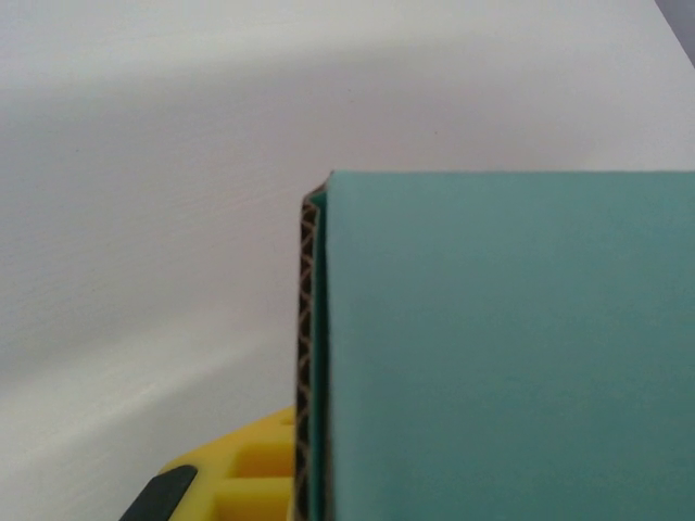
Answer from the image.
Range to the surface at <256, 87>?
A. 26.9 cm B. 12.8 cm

A

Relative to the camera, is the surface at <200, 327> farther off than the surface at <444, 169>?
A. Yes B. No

B

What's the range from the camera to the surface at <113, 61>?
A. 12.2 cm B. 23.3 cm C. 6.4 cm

B

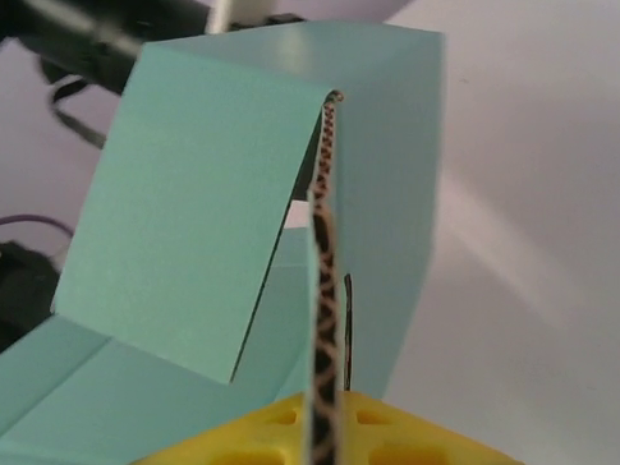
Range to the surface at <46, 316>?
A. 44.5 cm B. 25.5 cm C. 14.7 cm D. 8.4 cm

A

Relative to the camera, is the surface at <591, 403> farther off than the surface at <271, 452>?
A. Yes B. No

A

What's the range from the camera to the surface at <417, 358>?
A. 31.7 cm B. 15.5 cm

A

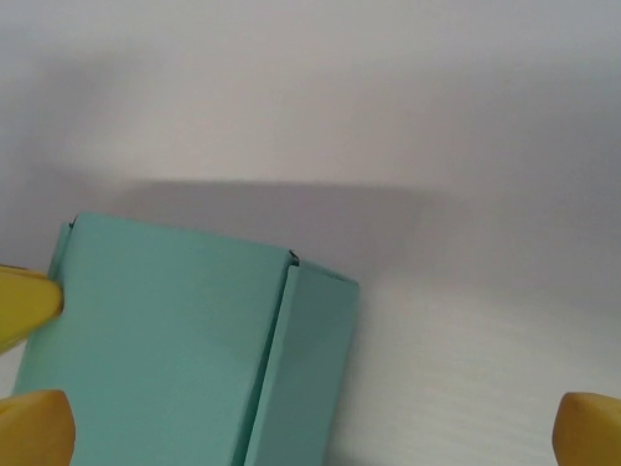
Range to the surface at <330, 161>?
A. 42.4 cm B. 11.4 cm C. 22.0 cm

C

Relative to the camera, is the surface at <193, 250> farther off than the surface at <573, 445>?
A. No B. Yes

B

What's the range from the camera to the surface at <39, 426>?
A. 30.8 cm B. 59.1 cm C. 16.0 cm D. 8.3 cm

D

